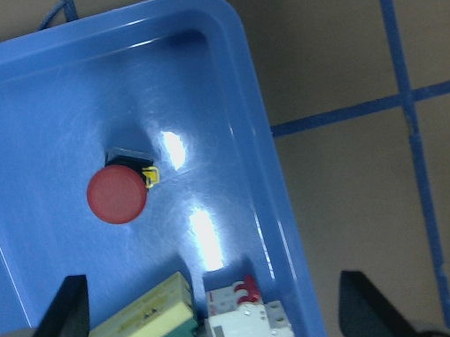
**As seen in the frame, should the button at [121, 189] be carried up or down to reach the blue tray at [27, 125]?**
Up

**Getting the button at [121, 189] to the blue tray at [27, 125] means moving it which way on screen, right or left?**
Left

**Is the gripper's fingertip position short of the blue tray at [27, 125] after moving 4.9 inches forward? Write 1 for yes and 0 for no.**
1

